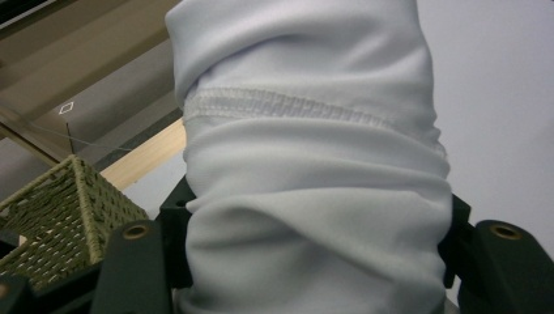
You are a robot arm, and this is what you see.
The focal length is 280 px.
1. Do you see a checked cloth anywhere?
nope
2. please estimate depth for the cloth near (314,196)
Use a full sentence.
The cloth near (314,196) sits 6 centimeters from the camera.
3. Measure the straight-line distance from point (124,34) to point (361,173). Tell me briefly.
Straight-line distance, point (124,34) to point (361,173): 190 centimeters.
